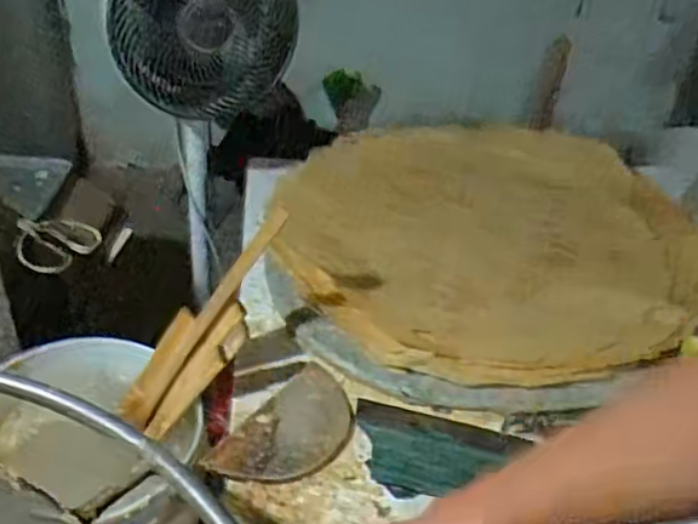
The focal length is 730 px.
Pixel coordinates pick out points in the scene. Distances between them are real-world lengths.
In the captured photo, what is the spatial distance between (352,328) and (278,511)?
0.282 metres

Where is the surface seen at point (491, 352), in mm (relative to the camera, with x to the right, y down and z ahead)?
(176, 113, 930)

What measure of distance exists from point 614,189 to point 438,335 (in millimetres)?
539

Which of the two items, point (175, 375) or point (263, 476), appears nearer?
point (263, 476)

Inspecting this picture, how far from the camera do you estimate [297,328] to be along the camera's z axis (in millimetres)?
954

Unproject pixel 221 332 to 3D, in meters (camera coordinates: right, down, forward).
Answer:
(-0.148, 0.082, 0.831)

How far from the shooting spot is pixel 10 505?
1.695 feet

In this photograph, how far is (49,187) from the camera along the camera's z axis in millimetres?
1551

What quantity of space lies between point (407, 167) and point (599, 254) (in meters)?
0.347

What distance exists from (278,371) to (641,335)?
0.469 metres

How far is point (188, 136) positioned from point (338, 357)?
0.603 m

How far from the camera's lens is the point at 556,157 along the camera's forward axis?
1.290m

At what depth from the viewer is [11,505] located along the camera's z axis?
517 millimetres

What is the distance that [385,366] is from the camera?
36.11 inches

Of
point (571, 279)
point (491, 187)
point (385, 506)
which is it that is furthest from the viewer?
point (491, 187)

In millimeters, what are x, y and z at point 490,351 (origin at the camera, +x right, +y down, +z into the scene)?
(175, 111, 931)

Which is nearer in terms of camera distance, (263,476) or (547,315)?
(263,476)

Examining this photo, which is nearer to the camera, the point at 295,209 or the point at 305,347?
the point at 305,347

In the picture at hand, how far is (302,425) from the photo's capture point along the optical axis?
826 millimetres

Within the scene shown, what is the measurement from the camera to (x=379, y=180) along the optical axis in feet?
4.122

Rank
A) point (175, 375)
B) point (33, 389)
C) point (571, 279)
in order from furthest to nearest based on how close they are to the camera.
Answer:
point (571, 279), point (175, 375), point (33, 389)

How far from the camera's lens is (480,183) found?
1.251 metres

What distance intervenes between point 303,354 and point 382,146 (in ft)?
1.602
